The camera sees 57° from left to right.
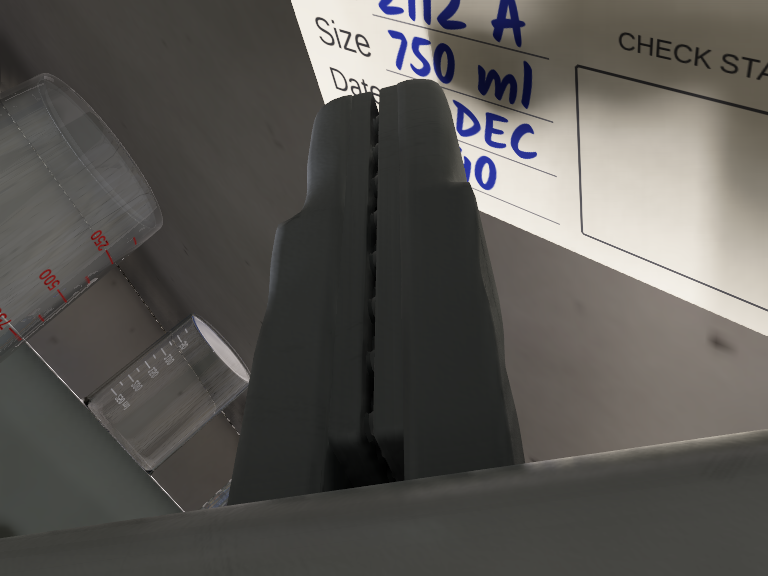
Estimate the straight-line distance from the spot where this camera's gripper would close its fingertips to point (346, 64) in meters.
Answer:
0.026

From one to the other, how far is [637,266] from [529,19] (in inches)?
1.99

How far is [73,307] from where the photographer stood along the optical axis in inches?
24.43

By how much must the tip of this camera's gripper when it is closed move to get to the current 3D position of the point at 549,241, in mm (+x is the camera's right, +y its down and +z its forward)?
(34, 29, 11)

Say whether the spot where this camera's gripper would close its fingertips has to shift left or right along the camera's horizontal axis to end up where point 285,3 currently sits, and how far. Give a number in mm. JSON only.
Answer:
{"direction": "left", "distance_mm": 24}

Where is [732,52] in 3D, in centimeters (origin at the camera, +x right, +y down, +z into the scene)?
(4.6, -3.1, 9.4)

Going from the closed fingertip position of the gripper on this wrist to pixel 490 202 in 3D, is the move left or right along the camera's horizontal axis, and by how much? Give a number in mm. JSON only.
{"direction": "right", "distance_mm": 22}

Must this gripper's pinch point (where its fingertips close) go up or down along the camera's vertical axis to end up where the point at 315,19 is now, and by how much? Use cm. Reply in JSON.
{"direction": "up", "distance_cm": 2.1}

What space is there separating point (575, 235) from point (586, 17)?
0.047 meters

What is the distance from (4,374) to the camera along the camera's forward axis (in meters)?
0.626

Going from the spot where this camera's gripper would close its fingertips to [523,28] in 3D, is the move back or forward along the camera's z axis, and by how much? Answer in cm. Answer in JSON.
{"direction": "back", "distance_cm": 2.4}

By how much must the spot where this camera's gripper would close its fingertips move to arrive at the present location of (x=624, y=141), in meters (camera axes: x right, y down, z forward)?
(0.038, 0.015, -0.023)

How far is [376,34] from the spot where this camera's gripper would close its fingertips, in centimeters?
1.5

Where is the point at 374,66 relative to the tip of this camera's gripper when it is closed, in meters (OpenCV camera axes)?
(-0.004, -0.009, 0.014)

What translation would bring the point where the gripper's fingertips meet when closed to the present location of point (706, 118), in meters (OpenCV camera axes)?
(0.045, 0.014, -0.037)

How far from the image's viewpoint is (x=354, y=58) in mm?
158

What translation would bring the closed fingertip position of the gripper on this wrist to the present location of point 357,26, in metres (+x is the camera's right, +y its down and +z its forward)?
(-0.007, -0.016, 0.009)

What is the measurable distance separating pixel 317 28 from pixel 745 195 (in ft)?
0.324

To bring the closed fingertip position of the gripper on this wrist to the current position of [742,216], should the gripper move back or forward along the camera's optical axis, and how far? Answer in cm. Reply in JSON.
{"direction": "back", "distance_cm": 3.1}

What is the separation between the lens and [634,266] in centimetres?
13.6
